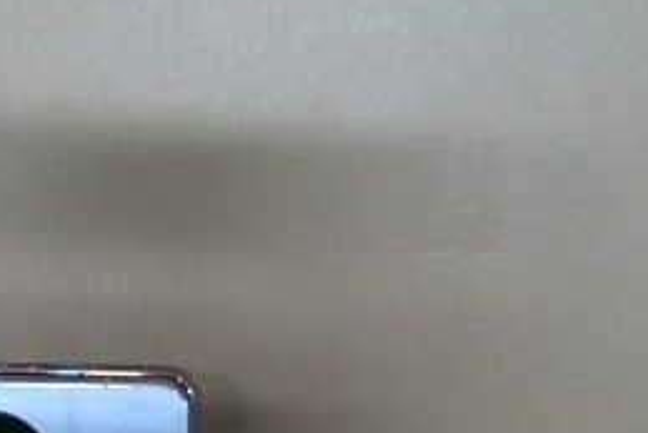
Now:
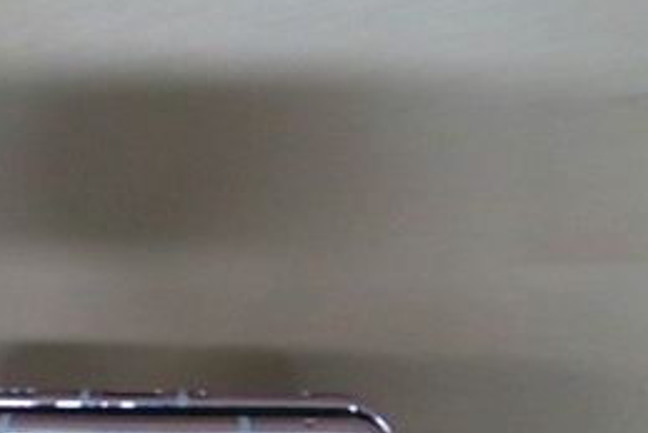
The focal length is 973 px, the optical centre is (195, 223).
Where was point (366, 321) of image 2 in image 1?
[321, 286]
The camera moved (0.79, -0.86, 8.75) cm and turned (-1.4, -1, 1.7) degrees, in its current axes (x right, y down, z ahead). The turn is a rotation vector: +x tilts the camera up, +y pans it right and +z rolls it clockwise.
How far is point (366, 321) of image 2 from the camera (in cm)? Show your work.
Same point in image 1: (321, 286)
Lens distortion: small
With the camera's turn undone = (321, 286) rotated by (1.4, 1, -1.7) degrees = (340, 258)
Parallax in y = 258 − 321 = -63 px
Pixels from centre = 258 − 223 = 35 px
Depth = (focal length × move down − pixels from centre × move ahead) ÷ parallax = (973 × (-0.86) − 35 × 8.75) ÷ (-63) = (-836.78 − 306.25) ÷ (-63) = -1143.03 ÷ (-63) = 18.1 cm
